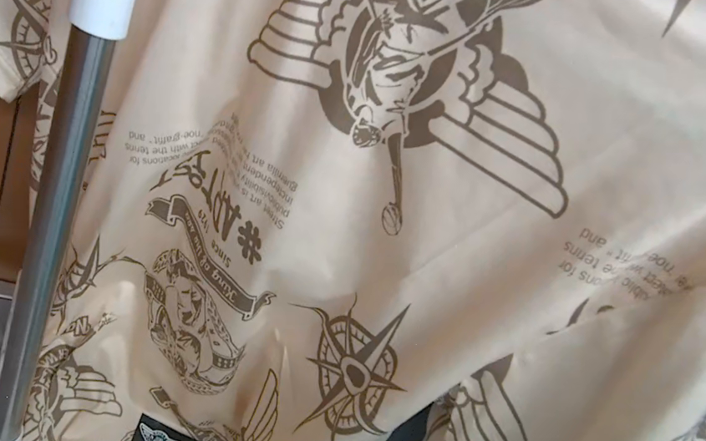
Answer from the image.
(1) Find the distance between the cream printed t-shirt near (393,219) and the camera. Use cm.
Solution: That's 30.0 cm.
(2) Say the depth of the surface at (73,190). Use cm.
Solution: Approximately 27.3 cm.
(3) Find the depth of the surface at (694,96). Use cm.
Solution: 24.7 cm or so.
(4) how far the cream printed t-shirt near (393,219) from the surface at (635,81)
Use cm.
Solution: Looks like 11.1 cm.
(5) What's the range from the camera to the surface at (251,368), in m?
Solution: Estimated at 0.410 m.
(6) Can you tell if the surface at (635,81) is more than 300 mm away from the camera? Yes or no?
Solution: no
